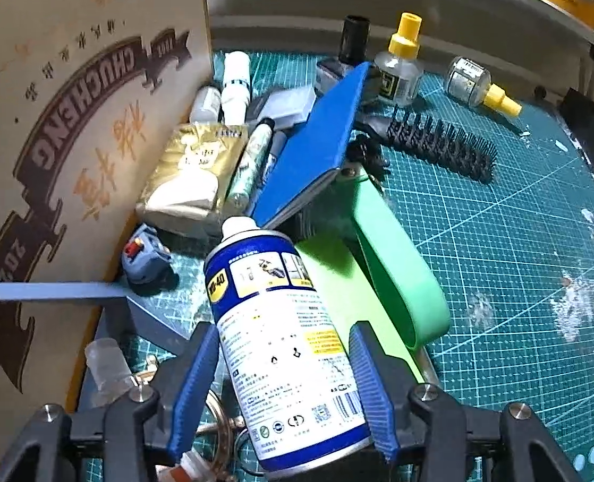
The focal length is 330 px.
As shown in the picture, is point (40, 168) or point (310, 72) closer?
point (40, 168)

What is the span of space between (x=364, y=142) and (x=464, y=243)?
94mm

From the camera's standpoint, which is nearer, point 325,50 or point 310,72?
point 310,72

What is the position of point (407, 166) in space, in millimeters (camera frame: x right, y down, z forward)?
(81, -55, 227)

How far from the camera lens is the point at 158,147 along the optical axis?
0.623 feet

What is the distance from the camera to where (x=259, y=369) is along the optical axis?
0.102m

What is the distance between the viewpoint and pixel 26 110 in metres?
0.078

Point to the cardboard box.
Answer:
[20, 147]

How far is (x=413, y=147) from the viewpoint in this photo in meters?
0.231

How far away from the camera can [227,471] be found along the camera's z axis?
0.114m

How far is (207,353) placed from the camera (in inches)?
3.94

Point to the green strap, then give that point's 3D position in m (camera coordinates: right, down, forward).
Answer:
(398, 264), at (0.041, 0.009, 0.130)

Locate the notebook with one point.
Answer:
(313,152)

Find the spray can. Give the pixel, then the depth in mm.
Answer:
[286,343], 105 mm

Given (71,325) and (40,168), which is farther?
(71,325)

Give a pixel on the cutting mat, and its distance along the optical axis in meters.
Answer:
[525, 274], 0.181 meters

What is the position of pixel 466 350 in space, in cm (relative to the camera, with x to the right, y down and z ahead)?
(9.1, 5.8, 15.3)

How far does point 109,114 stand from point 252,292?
110 mm

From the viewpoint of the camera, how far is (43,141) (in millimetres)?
91

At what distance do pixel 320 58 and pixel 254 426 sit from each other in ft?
1.127

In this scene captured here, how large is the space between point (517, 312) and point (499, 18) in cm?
38.8

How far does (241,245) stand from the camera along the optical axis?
0.128 m
